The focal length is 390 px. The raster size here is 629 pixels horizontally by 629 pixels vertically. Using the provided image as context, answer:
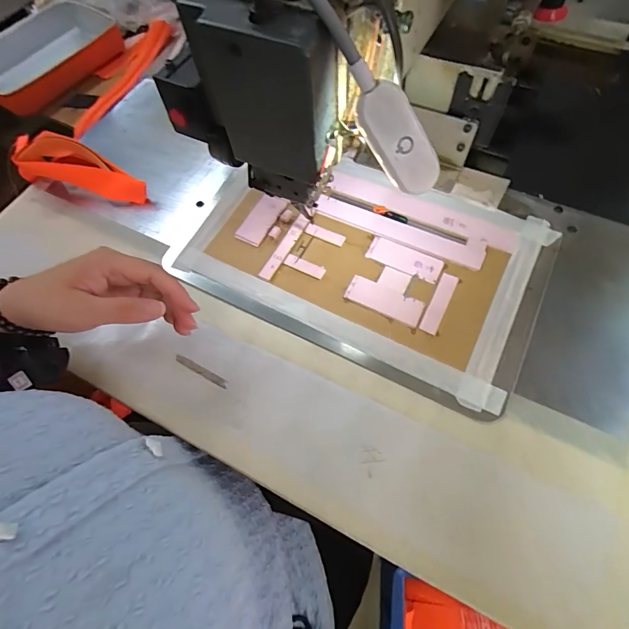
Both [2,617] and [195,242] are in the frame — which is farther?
[195,242]

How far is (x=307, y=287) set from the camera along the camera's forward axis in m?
0.415

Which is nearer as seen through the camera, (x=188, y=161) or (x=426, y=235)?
(x=426, y=235)

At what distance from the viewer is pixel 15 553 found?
19.7cm

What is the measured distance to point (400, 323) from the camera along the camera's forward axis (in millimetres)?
393

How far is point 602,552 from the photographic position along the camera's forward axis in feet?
0.981

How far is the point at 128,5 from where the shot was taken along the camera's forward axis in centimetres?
74.3

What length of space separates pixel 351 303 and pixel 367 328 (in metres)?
0.031

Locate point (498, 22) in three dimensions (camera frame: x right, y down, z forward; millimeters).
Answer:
(224, -355, 473)

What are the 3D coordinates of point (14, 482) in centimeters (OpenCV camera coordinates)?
(-17.3, 9.7, 22.5)

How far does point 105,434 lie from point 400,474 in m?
0.237

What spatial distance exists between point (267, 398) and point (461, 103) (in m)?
0.374

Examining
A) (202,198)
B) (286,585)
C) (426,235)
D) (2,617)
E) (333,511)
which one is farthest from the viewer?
(202,198)

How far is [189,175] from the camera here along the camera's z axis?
1.651ft

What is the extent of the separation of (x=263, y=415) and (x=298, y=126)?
0.243 meters

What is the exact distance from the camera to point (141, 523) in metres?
0.239

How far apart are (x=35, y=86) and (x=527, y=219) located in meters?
0.816

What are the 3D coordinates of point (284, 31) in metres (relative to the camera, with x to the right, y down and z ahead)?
(-0.017, -0.162, 0.224)

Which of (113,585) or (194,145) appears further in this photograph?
(194,145)

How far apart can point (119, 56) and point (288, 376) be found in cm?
74.4

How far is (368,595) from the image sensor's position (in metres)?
0.980

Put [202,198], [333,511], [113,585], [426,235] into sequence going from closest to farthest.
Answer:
[113,585] → [333,511] → [426,235] → [202,198]

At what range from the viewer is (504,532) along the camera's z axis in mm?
309
